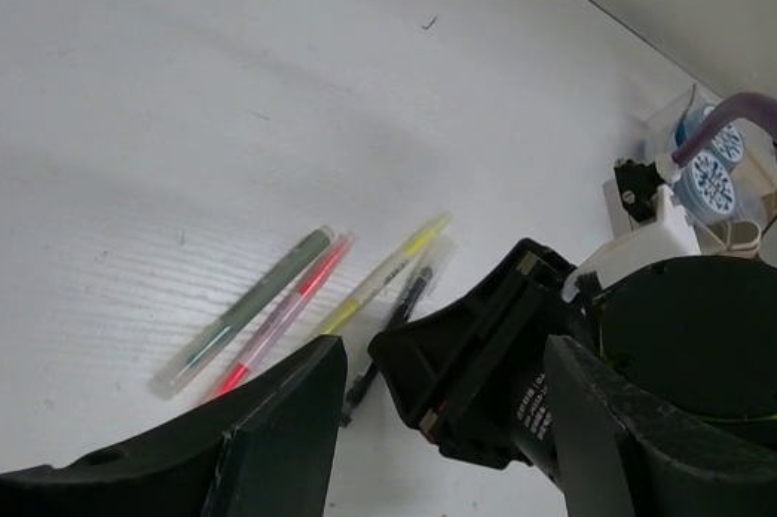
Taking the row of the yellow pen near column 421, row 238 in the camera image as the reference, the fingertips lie below it.
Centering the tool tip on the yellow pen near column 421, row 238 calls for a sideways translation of 2 centimetres to the left.
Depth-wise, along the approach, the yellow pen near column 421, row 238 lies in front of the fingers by 18 centimetres.
